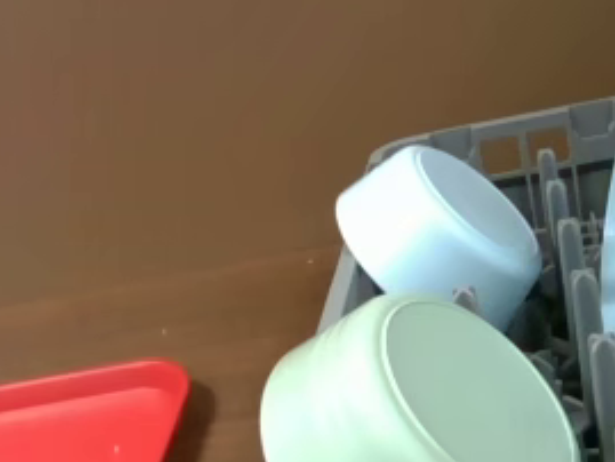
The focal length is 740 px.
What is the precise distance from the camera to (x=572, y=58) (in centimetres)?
55.4

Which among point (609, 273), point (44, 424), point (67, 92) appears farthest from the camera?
point (67, 92)

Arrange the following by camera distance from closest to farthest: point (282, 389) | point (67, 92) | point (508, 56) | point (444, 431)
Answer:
point (444, 431), point (282, 389), point (508, 56), point (67, 92)

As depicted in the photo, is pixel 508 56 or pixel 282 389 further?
pixel 508 56

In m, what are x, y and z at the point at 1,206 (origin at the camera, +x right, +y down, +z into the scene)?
(-0.268, -0.021, 0.672)

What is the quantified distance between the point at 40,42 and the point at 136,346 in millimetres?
253

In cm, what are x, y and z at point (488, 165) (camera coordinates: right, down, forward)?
(12.9, -4.6, 52.1)

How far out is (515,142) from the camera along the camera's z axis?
1.674 ft

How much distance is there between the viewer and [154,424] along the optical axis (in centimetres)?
46.2

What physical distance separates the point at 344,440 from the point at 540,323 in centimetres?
21.9

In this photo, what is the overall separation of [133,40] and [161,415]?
11.66 inches

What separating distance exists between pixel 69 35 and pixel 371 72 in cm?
23.9

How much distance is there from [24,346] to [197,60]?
273 millimetres

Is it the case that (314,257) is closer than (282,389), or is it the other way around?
(282,389)

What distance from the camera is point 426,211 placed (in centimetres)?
35.9

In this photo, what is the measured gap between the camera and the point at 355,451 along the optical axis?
0.217 meters

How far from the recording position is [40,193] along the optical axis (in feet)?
2.171

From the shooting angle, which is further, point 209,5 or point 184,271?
point 184,271

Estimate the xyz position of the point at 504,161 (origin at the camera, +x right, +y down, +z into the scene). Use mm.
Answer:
(139, -49, 518)

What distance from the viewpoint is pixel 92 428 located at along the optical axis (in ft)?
1.562

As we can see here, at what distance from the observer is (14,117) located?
635 millimetres

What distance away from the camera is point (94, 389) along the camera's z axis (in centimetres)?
51.1
